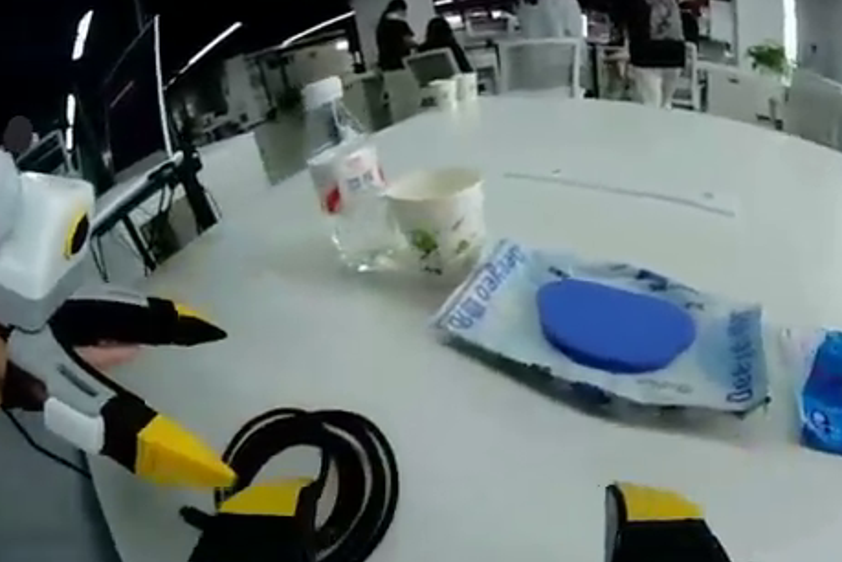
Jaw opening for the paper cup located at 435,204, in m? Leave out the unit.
0.061
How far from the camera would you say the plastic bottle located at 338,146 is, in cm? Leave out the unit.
27.8
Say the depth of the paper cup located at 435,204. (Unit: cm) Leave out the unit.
25.8
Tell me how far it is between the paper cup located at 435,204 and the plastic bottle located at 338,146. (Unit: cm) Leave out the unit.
10.2
